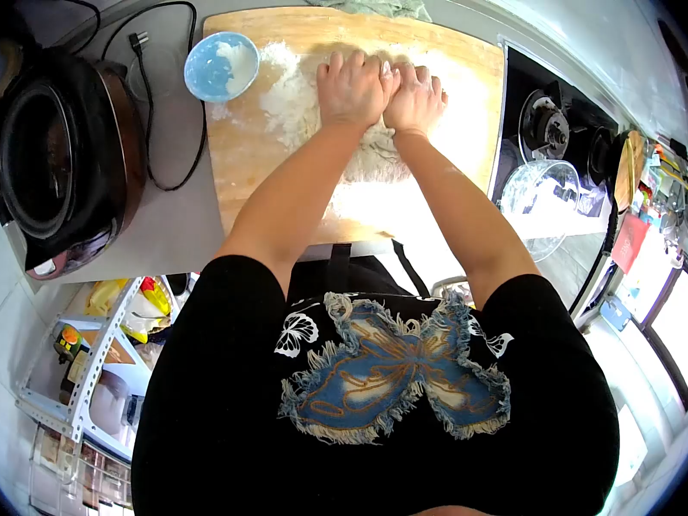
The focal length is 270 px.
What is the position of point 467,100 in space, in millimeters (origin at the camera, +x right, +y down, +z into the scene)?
(256, -319, 424)

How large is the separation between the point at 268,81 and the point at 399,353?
1.354 ft

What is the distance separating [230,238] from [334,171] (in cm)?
15.9

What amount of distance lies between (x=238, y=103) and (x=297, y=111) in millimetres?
97

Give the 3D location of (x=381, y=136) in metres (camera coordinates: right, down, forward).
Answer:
(0.057, -0.184, 0.367)

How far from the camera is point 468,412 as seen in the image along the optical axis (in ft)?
0.51

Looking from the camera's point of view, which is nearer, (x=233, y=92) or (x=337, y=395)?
(x=337, y=395)

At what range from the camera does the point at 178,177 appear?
1.299ft

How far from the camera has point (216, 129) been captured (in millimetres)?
360

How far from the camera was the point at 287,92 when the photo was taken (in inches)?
13.87

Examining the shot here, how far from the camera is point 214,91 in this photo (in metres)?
0.30

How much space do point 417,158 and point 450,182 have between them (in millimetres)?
62

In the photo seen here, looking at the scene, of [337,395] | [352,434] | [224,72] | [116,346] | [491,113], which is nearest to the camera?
[352,434]

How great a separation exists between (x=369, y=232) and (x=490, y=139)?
34.3 cm

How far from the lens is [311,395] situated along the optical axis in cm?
15.5

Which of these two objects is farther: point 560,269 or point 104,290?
point 560,269

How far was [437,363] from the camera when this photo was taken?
189mm

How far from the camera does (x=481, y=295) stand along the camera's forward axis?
28.2 centimetres

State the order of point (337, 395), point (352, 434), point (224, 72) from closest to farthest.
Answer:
point (352, 434) → point (337, 395) → point (224, 72)

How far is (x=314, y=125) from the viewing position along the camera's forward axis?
0.37m

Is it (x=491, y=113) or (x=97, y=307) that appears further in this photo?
(x=97, y=307)

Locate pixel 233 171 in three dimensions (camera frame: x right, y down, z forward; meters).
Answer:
(-0.189, -0.149, 0.409)

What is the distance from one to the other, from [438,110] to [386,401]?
1.298 feet
